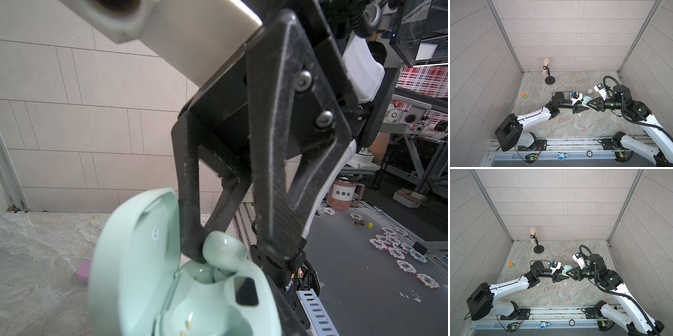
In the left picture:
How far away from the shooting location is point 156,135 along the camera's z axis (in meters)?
0.591

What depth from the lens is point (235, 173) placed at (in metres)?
0.134

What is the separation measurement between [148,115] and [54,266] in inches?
16.62

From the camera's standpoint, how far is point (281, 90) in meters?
0.065

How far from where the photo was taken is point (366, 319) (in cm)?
37.1

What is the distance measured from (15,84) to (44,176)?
25.8 centimetres

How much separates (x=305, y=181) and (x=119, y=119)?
61.0 cm

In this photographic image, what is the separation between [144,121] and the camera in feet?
1.875

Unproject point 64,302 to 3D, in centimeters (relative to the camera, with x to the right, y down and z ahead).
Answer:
(-31.0, 24.4, 34.2)

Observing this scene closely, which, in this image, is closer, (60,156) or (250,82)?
(250,82)

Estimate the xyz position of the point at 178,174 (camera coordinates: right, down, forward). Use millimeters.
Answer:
(-25, 4, 101)

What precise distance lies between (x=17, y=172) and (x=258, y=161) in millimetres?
840

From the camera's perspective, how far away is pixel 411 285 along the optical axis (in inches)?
17.96

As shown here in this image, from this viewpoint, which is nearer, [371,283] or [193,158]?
[193,158]

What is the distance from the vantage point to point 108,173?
2.018 feet

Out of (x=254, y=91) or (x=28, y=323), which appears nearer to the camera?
(x=254, y=91)

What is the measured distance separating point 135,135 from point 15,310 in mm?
442

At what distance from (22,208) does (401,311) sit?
1.086m

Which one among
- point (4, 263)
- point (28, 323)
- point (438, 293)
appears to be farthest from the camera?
point (438, 293)

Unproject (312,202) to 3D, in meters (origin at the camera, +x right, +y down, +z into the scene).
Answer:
(0.038, 0.015, 0.081)

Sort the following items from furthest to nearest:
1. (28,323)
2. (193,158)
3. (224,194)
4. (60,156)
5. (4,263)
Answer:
1. (60,156)
2. (4,263)
3. (28,323)
4. (224,194)
5. (193,158)

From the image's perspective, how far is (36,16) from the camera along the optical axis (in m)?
0.456

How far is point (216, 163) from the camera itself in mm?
128
